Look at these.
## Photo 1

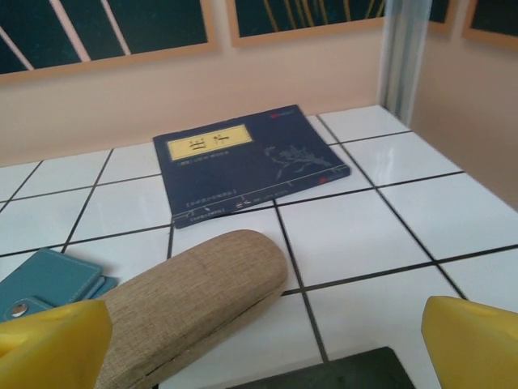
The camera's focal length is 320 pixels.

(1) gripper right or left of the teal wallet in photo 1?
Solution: right
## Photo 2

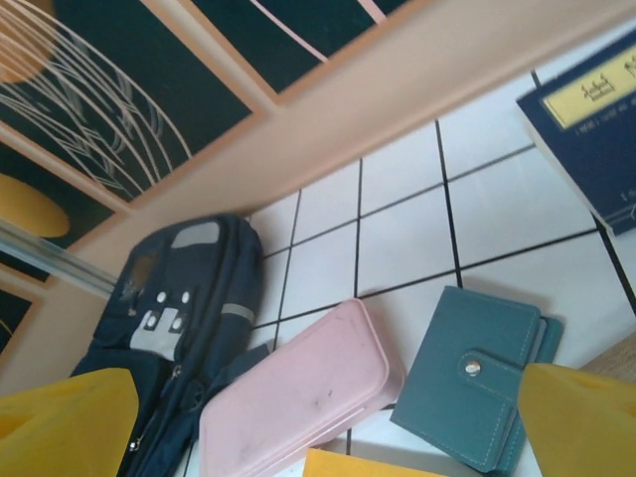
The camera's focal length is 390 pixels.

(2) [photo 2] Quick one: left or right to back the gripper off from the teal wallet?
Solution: left
